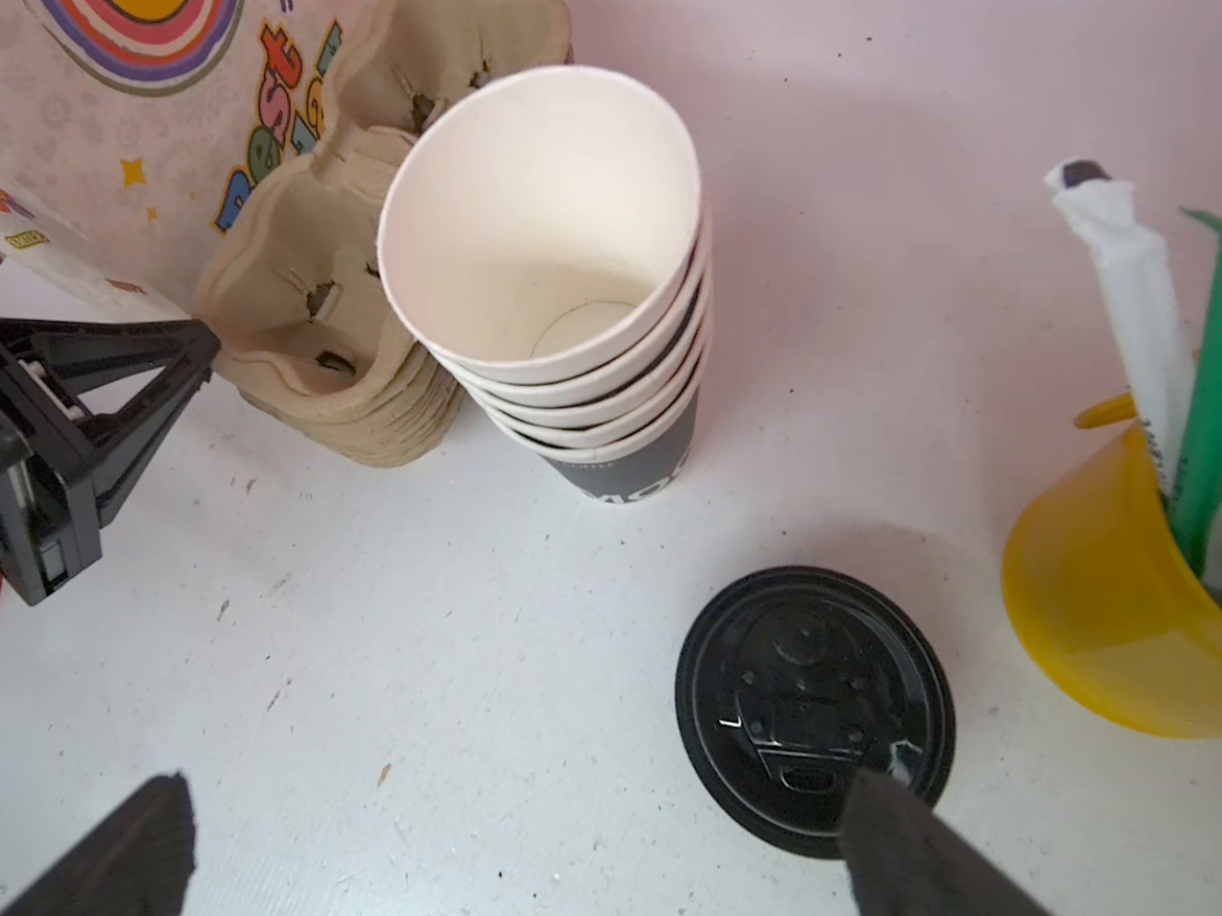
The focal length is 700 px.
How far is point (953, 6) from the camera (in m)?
0.39
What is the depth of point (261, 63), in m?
0.35
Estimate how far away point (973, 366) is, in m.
0.32
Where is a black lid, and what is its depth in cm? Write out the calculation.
Pixel: (811, 682)
Edges: (697, 770), (925, 640)
Apparent size = √((925 - 697)² + (770 - 640)²) = 262 px
Real size ≈ 9.2 cm
Depth = focal length · real size / apparent size = 700 · 9.2 / 262 = 24.6 cm
